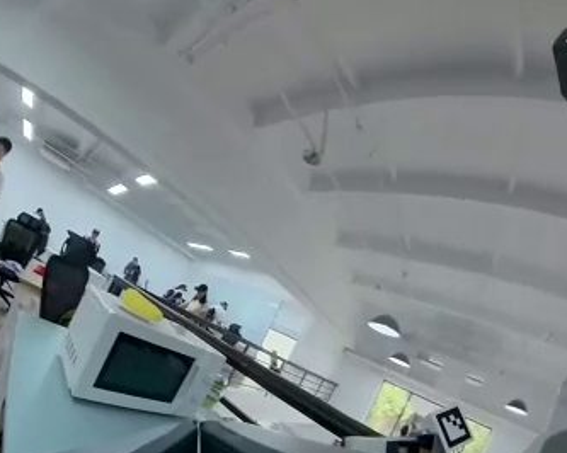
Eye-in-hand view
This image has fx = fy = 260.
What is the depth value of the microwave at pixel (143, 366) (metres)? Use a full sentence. Seen from the camera, the microwave at pixel (143, 366) lies at a depth of 0.51 meters.
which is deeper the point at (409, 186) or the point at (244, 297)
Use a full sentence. When the point at (409, 186) and the point at (244, 297) are compared by camera distance, the farther is the point at (244, 297).
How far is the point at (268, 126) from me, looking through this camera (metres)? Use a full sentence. The z-distance from the camera to the point at (268, 126) is 3.43 meters.
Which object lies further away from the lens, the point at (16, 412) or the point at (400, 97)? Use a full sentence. Of the point at (16, 412) and the point at (400, 97), the one sitting further away is the point at (400, 97).
